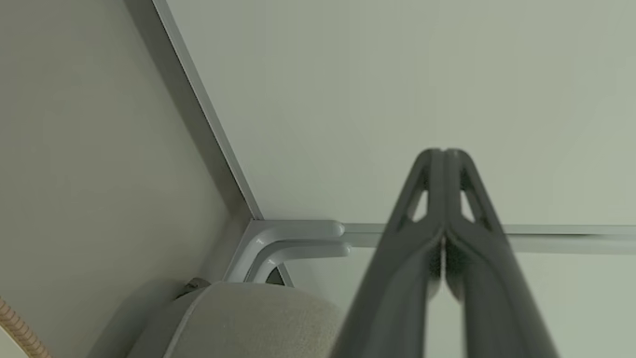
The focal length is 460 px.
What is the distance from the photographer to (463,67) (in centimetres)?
65.1

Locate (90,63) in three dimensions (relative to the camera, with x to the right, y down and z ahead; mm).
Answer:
(-320, -167, 737)

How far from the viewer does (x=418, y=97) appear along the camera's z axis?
2.307 feet

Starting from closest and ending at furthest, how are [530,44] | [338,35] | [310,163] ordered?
[530,44]
[338,35]
[310,163]

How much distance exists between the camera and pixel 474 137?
0.714 m

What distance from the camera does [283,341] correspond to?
0.713 m

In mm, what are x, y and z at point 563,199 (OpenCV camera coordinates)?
(428, 38, 733)

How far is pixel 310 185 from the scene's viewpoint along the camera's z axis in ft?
2.874

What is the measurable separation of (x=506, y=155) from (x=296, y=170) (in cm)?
37.9

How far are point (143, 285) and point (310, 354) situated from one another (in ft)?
0.995

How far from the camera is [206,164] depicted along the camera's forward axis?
38.97 inches

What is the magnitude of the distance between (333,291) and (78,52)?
2.115ft

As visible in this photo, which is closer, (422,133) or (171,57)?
(422,133)

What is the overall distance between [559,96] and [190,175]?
0.682 meters

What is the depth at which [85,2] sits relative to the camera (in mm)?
732

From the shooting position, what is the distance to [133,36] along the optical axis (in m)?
0.818

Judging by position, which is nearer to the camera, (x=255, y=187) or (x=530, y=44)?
(x=530, y=44)

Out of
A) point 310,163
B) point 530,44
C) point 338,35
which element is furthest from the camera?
point 310,163

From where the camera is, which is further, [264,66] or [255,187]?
[255,187]

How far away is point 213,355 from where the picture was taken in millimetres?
716

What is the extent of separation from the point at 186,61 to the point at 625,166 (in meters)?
0.734

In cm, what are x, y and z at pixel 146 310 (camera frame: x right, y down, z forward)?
(-26.7, 21.2, 81.0)

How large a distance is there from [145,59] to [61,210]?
296 mm
